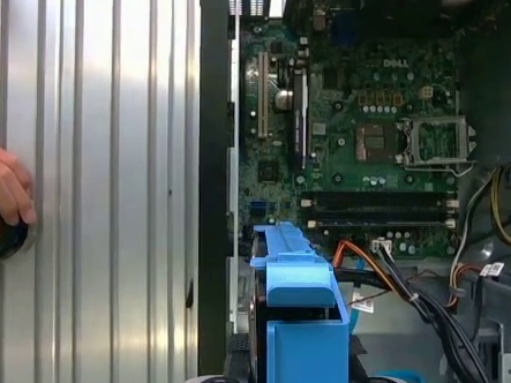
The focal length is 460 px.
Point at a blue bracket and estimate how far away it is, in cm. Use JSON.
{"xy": [306, 350], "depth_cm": 11.3}
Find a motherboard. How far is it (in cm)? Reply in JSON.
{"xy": [352, 144], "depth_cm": 47.4}
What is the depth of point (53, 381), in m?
0.479
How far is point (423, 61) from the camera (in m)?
0.475
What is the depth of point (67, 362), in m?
0.479
